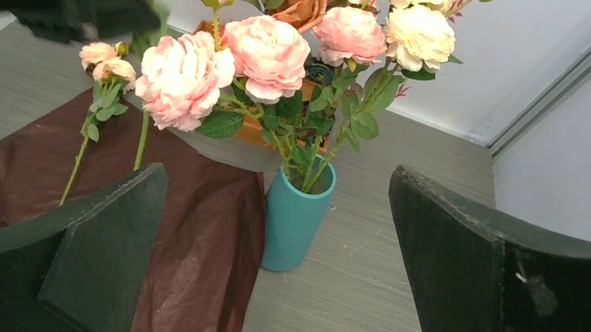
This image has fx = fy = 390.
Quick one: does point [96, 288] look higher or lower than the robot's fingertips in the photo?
Lower.

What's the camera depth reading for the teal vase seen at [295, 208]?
47.9 cm.

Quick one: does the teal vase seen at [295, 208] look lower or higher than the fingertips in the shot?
Lower.

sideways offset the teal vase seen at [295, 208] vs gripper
Right 2.1 cm.

